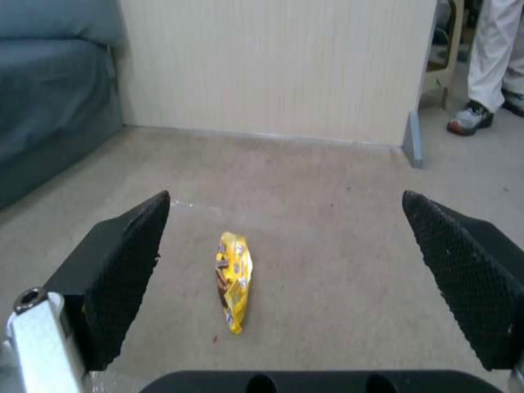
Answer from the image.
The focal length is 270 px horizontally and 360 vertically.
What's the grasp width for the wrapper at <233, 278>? About 68 mm.
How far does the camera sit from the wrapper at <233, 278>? About 536 mm.
